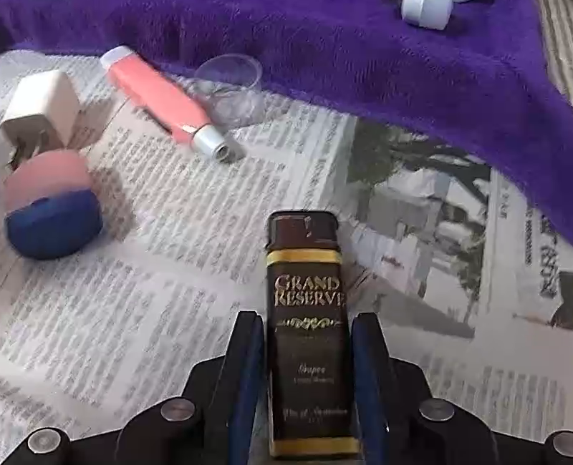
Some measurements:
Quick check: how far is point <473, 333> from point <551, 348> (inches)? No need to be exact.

Roughly 1 inch.

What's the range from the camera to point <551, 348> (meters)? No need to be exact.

It's about 0.12 meters away.

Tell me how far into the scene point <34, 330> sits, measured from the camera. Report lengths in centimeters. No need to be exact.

That's 13 centimeters.

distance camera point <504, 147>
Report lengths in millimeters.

The camera is 147 millimeters from point <504, 147>.

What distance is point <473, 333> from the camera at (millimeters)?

Maybe 125 millimeters.

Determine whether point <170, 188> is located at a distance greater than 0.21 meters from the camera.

No.

